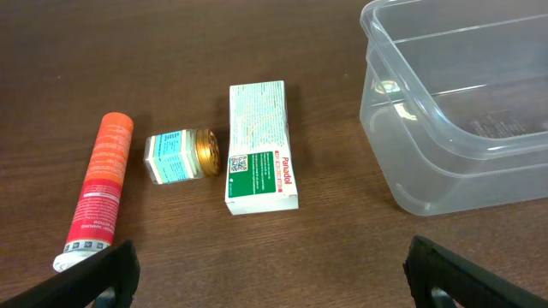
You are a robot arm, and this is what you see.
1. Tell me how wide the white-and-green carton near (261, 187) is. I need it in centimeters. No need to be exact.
5 cm
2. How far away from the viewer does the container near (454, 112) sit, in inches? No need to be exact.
10 in
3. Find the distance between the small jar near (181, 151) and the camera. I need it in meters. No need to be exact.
0.21 m
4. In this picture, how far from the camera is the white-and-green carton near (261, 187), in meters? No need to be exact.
0.20 m
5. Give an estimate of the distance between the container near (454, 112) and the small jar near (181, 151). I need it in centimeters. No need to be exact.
24 cm
